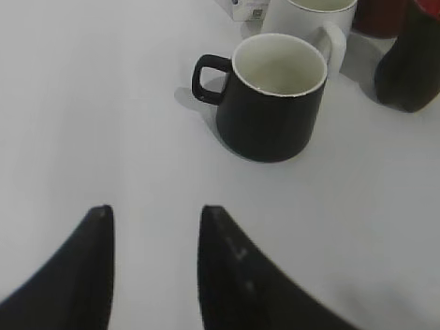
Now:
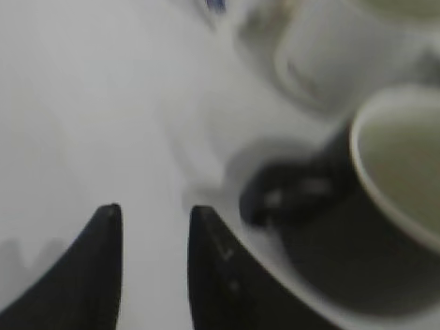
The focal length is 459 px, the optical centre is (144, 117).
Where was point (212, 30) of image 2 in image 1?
[231, 17]
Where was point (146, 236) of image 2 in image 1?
[150, 94]
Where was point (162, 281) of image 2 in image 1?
[150, 111]
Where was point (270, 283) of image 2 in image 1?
on the gripper
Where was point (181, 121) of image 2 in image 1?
[191, 54]
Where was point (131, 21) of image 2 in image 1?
[185, 6]
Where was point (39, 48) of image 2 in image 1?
[130, 10]
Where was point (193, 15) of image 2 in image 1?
[223, 9]
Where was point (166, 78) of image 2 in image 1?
[192, 35]
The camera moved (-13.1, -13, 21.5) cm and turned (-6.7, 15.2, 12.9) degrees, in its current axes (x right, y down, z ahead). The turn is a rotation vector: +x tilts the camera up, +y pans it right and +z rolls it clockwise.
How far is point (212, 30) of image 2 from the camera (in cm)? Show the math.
Match in image 1: (231, 17)
Lens distortion: small
Corrected for the turn = (231, 17) rotated by (6.7, -15.2, -12.9) degrees = (79, -43)
Disparity in x = 79 - 212 = -133 px
Pixels from centre = 79 - 144 = -65 px
Depth = (focal length · move right - pixels from centre · move ahead) / disparity = (459 · (-13.1) - (-65) · 21.5) / (-133) = (-6012.9 - (-1397.5)) / (-133) = -4615.4 / (-133) = 34.7 cm
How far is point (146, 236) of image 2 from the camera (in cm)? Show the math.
Match in image 1: (150, 94)
Lens distortion: small
Corrected for the turn = (150, 94) rotated by (6.7, -15.2, -12.9) degrees = (14, 51)
Disparity in y = 51 - 236 = -185 px
Pixels from centre = 51 - 117 = -66 px
Depth = (focal length · move down - pixels from centre · move ahead) / disparity = (459 · (-13) - (-66) · 21.5) / (-185) = (-5967 - (-1419)) / (-185) = -4548 / (-185) = 24.6 cm
